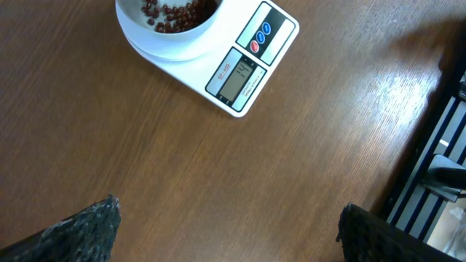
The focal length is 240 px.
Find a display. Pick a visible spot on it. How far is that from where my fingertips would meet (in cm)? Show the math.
Where the fingertips would meet: pixel (231, 215), depth ≈ 9.5 cm
Display: pixel (243, 70), depth ≈ 30.8 cm
Ahead = object depth - fingertip depth = 30.8 - 9.5 = 21.3 cm
Right of the fingertips ≈ 1.4 cm
Down from the fingertips ≈ -11.4 cm
Total distance = √(ahead² + right² + down²) = √(21.3² + 1.4² + (-11.4)²) = 24.2 cm
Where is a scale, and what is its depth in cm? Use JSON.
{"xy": [222, 61], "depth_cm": 30.4}
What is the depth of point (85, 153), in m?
0.317
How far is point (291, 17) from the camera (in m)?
0.314
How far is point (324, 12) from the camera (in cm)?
33.2
